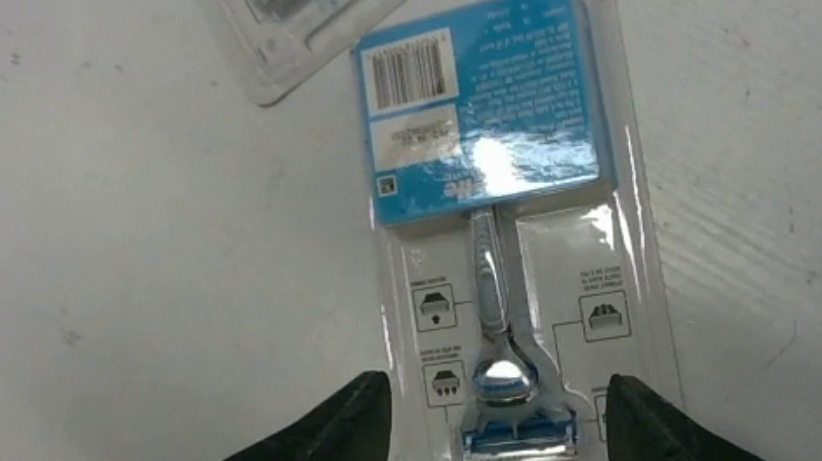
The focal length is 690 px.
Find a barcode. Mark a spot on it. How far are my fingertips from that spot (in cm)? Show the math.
Where the fingertips would meet: at (484, 378), depth ≈ 14.9 cm
Barcode: at (410, 72), depth ≈ 23.7 cm
Ahead = object depth - fingertip depth = 23.7 - 14.9 = 8.8 cm
Right of the fingertips ≈ -2.7 cm
Down from the fingertips ≈ -9.5 cm
Straight-line distance = sqrt(ahead^2 + right^2 + down^2) = sqrt(8.8^2 + (-2.7)^2 + (-9.5)^2) = 13.2 cm
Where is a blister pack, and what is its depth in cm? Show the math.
Location: (523, 284)
Opposite edges: (383, 287), (653, 242)
Size in the image = sqrt((653 - 383)^2 + (287 - 242)^2) = 274 px
Physical size ≈ 10.1 cm
Depth = focal length * physical size / size in the image = 690 * 10.1 / 274 = 25.4 cm
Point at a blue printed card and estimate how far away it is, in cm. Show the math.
Location: (476, 93)
Opposite edges: (366, 126), (592, 79)
Size in the image = sqrt((592 - 366)^2 + (126 - 79)^2) = 231 px
Physical size ≈ 8.0 cm
Depth = focal length * physical size / size in the image = 690 * 8.0 / 231 = 23.9 cm
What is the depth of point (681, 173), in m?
0.23
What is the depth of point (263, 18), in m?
0.28
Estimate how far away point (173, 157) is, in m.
0.29
